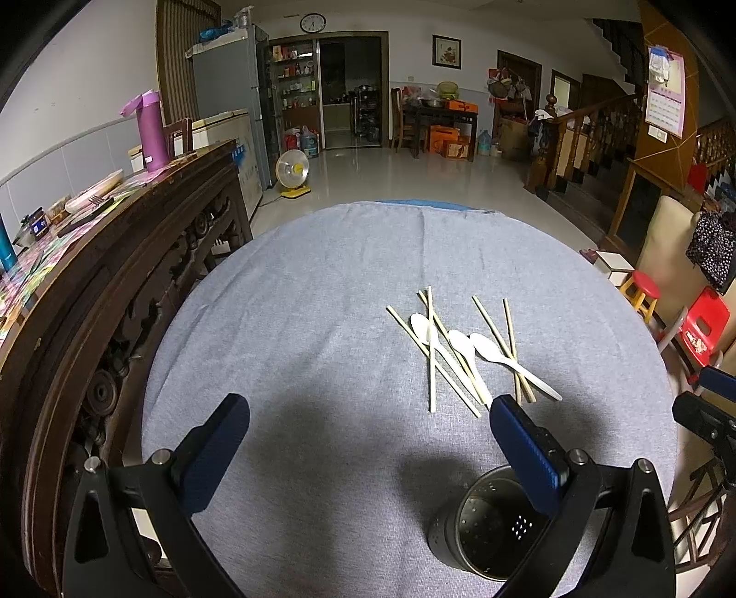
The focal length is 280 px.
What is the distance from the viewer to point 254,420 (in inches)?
10.78

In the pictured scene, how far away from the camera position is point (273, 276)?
17.89 inches

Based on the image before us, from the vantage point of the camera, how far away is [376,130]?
4057 mm

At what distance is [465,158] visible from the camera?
3517mm

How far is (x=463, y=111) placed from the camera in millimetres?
2979

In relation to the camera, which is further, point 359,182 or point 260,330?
point 359,182

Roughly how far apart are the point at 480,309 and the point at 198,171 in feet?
1.885

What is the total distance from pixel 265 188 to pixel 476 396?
2.828 metres

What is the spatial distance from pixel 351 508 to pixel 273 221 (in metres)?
2.147

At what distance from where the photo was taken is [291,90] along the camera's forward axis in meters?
3.200

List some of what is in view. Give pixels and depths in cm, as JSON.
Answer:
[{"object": "perforated holder", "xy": [483, 529], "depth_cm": 18.4}, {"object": "matt grey woven cloth", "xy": [299, 350], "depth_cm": 34.3}]

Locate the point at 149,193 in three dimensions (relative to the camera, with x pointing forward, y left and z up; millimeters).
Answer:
(289, 316, 177)

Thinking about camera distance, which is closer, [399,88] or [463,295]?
[463,295]

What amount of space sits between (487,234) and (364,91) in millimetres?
4732

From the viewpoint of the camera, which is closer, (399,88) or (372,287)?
(372,287)

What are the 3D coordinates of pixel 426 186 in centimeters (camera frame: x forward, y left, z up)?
(249.2, -57.1, 125.0)

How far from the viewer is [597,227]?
179.7cm

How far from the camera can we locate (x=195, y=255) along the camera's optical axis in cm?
46.5
